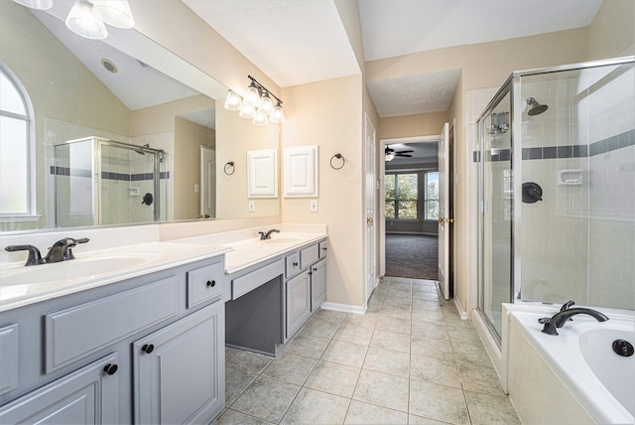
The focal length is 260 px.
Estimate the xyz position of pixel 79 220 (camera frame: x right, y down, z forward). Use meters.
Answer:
(-1.10, 0.04, 1.20)

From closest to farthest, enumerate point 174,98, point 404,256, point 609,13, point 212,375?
point 212,375
point 174,98
point 609,13
point 404,256

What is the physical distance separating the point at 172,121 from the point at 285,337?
166cm

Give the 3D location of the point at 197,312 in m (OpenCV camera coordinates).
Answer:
(-0.53, 0.44, 1.15)

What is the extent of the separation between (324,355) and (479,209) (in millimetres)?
1888

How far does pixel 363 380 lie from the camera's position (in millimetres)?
1621

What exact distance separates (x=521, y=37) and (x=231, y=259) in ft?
10.3

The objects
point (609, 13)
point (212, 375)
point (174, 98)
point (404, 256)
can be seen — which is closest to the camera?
point (212, 375)

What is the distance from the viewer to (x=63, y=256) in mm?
1039

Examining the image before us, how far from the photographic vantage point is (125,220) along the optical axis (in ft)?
4.54

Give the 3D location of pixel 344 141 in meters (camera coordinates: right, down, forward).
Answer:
(0.27, -0.71, 2.61)

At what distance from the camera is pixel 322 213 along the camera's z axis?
272 cm

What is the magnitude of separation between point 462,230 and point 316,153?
65.6 inches

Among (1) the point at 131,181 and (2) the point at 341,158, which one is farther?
(2) the point at 341,158

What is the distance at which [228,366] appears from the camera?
176 cm

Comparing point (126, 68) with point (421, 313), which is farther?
point (421, 313)

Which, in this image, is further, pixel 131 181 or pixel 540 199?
pixel 540 199

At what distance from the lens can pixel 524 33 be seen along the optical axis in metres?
2.36

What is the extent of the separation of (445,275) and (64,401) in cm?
308

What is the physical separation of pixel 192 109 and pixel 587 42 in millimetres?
3385

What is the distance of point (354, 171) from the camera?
2.59 meters

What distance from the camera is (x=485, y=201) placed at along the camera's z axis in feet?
7.70

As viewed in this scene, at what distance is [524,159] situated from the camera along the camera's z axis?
221cm
